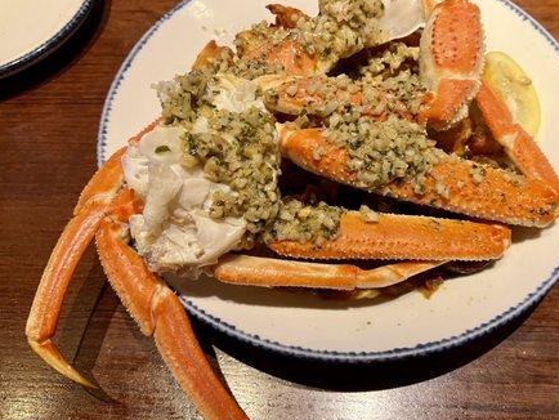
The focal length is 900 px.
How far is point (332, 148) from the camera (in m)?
0.432
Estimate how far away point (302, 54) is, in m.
0.472
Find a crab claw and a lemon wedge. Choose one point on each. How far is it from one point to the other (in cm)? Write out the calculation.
Crab claw: at (451, 57), depth ≈ 45.6 cm
Lemon wedge: at (513, 89), depth ≈ 49.6 cm
Offset in the image plane ≈ 4.2 cm
Depth offset = 49.6 - 45.6 = 4.0 cm
Distance = sqrt(offset in the image plane^2 + depth offset^2) = sqrt(4.2^2 + 4.0^2) = 5.8 cm
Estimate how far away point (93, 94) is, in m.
0.560
